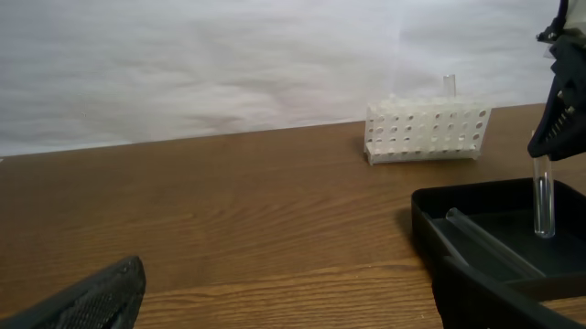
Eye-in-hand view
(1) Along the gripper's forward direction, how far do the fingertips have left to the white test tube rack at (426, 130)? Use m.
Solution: 0.382 m
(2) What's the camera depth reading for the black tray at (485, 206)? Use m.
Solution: 0.357 m
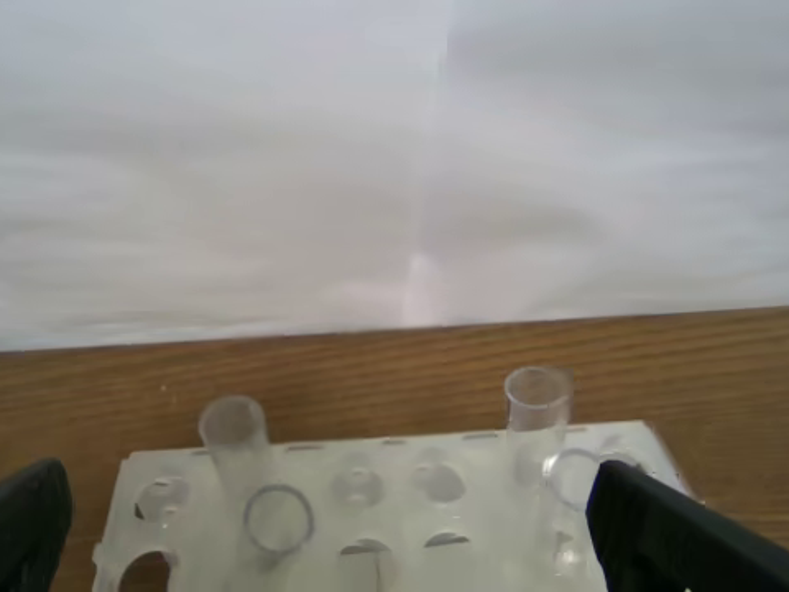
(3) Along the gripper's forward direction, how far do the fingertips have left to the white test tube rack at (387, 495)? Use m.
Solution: 0.051 m
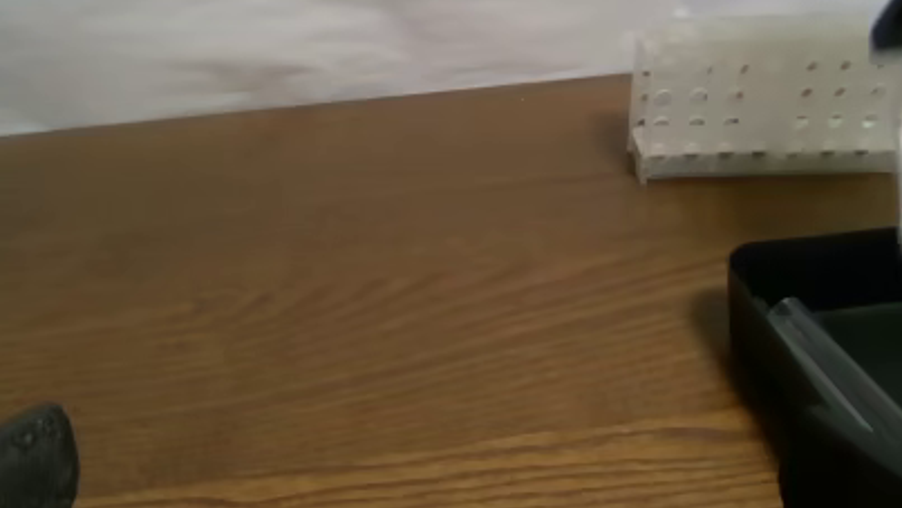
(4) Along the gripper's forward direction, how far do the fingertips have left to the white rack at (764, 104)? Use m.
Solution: 0.382 m
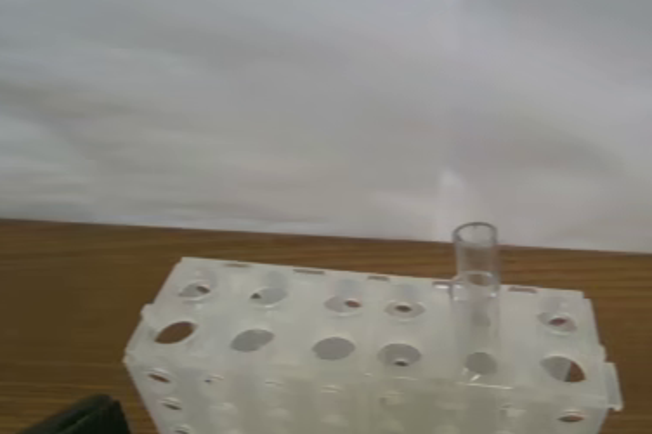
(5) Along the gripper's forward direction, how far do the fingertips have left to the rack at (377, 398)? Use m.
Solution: 0.093 m
